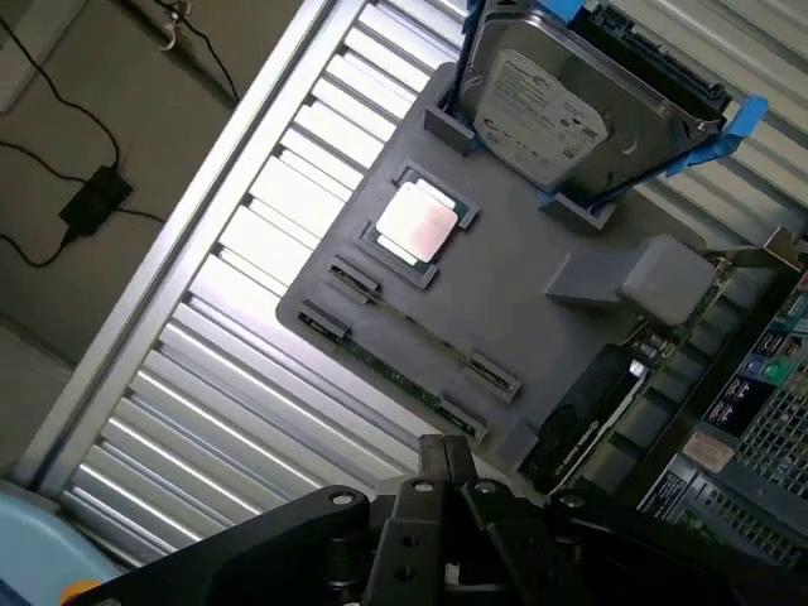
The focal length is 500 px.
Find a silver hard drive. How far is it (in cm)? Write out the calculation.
Pixel: (568, 106)
Edges: (479, 25), (666, 163)
Size in pixels = sqrt((666 - 479)^2 + (163 - 25)^2) = 232 px
Real size ≈ 9.8 cm
Distance from the camera = focal length * real size / size in pixels = 500 * 9.8 / 232 = 21.1 cm
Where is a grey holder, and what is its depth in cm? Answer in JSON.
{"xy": [505, 296], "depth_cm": 33.1}
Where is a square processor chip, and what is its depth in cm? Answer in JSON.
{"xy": [415, 225], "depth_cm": 31.6}
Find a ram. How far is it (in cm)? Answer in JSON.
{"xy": [384, 364], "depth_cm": 33.6}
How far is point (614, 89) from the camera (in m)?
0.19
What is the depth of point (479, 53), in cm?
22.3
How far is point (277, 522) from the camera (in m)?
0.09
